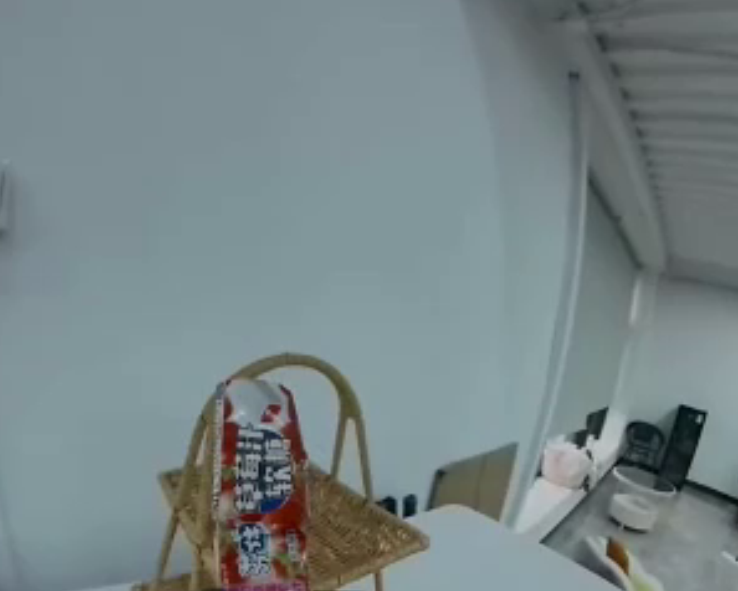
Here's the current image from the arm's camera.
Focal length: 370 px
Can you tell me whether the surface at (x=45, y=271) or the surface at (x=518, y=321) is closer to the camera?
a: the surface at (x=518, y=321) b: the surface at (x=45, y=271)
b
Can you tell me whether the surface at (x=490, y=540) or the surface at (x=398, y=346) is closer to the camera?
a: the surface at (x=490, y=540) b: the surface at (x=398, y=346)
a
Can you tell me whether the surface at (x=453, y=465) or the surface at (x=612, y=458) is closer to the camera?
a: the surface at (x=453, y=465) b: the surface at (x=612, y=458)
a
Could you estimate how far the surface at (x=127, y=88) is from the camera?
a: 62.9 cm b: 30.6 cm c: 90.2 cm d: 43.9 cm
d
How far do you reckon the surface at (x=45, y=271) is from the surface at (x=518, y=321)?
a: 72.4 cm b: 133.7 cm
b
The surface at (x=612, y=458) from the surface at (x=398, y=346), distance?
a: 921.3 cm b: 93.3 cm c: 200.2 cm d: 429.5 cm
d
